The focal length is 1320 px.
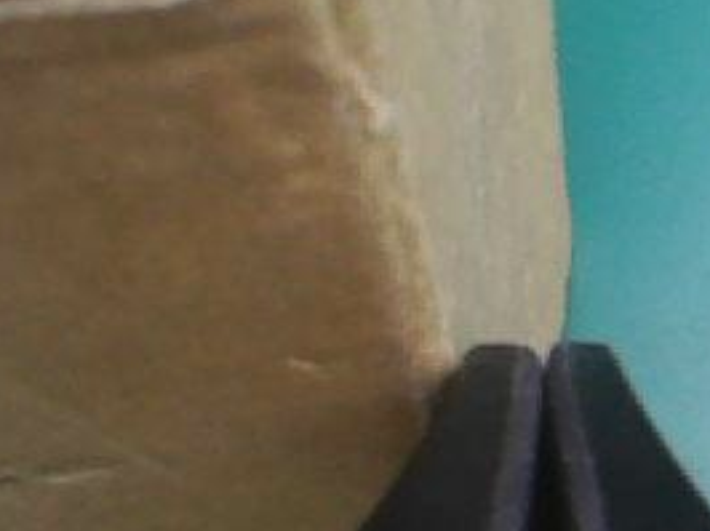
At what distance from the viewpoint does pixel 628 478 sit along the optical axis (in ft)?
0.309

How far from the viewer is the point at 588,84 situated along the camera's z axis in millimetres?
283

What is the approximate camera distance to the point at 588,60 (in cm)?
28.5

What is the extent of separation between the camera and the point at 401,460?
11.6cm

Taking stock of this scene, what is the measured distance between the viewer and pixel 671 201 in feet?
0.885

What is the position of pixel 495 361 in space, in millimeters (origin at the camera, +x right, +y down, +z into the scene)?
(12, 8, 115)

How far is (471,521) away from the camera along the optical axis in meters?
0.090

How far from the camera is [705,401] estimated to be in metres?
0.255

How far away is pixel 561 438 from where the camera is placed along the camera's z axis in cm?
10.1

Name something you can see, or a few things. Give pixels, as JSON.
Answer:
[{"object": "brown wall", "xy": [78, 318]}]
